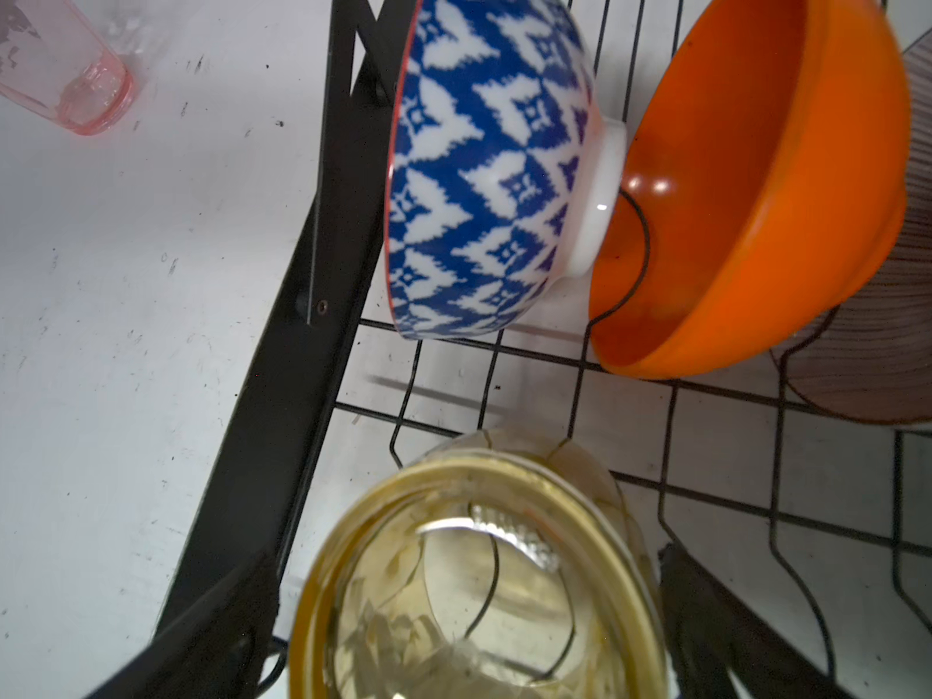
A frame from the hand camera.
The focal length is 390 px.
quick one: does the pink tumbler move right or left to get to the orange bowl at (775, 265)?
a: left
b: right
b
If the blue-patterned bowl at (507, 154) is moved to line up with the still gripper, must that move be to the right?
a: Yes
b: No
b
moving the gripper 400 mm forward: do the fingertips end up past the pink tumbler?
a: Yes
b: No
a
is the pink tumbler down or up from the blue-patterned bowl at (507, 154) in the photo? select one
a: up
b: down
a
In the image, is the orange bowl at (775, 265) up or down from the blue-patterned bowl at (507, 154)?
a: down
b: up
a
fingertips short of the blue-patterned bowl at (507, 154) after moving the gripper 20 mm forward?
a: Yes
b: No
a
